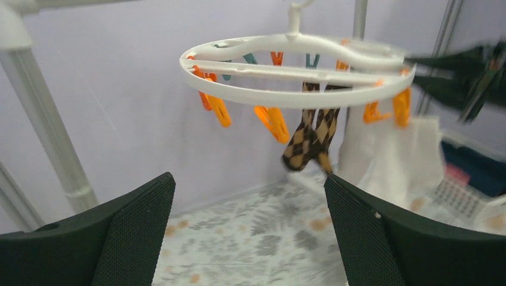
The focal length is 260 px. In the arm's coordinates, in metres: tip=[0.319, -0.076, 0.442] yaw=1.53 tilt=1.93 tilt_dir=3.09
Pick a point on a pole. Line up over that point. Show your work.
Pole: at (18, 61)
Spot straight below the gripper: below the image
Error right in the image ≈ -0.163 m
Error up in the image ≈ 0.066 m
Image right, in the arm's axes = (cos(yaw), sin(yaw)) = (cos(1.53), sin(1.53)) = (0.041, 0.999)
Image up, in the arm's axes = (-sin(yaw), cos(yaw)) = (-0.999, 0.041)
Move = error right × image right + error up × image up = -0.163 × (0.041, 0.999) + 0.066 × (-0.999, 0.041) = (-0.073, -0.160) m
Target = tip + move = (0.319, -0.076) + (-0.073, -0.160) = (0.246, -0.236) m
Length of the move = √((-0.073)² + (-0.160)²) = 0.176 m
Lined up to begin with (within 0.02 m)? 0.176 ≥ 0.02, so no
